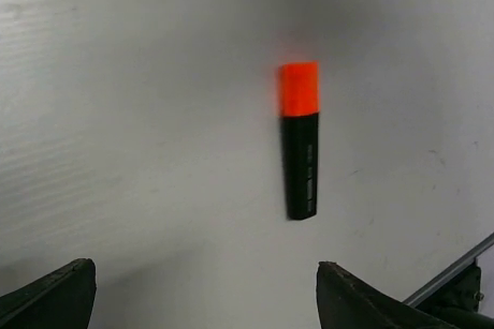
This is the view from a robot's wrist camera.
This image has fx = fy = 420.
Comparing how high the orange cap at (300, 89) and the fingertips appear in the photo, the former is higher.
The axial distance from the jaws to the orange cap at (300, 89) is 15.1 centimeters.
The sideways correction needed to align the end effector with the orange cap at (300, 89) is 5.6 centimeters right.
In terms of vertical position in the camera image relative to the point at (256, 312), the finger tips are further up.
